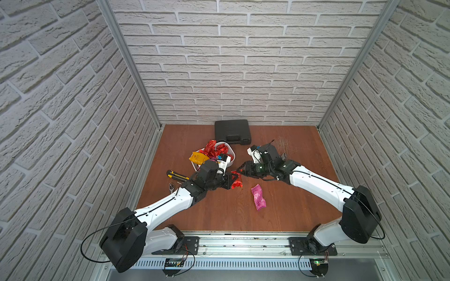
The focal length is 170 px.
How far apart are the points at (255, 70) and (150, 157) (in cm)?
83.4
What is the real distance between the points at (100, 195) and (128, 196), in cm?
22.3
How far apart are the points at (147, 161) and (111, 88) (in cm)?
49.0
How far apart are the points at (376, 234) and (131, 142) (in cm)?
131.1
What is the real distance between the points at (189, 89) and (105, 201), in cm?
72.1
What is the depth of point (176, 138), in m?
1.163
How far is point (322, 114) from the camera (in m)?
1.186
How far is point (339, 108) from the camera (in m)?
1.071
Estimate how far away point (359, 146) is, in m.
0.892
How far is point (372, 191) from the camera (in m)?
0.810
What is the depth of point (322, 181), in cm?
51.7
